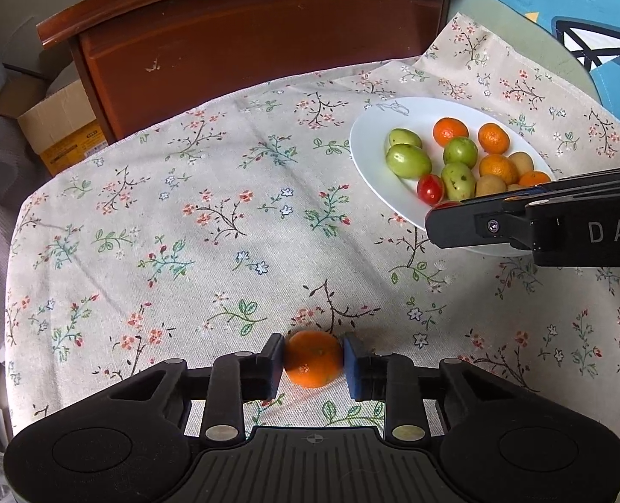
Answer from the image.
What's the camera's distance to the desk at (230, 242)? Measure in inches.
approximately 8.3 in

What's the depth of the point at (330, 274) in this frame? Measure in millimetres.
approximately 195 mm

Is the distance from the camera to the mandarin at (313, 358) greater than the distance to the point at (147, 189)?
no

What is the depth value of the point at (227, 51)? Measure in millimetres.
approximately 275 mm

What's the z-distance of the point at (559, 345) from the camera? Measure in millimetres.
approximately 160 mm

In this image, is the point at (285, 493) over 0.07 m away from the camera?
no

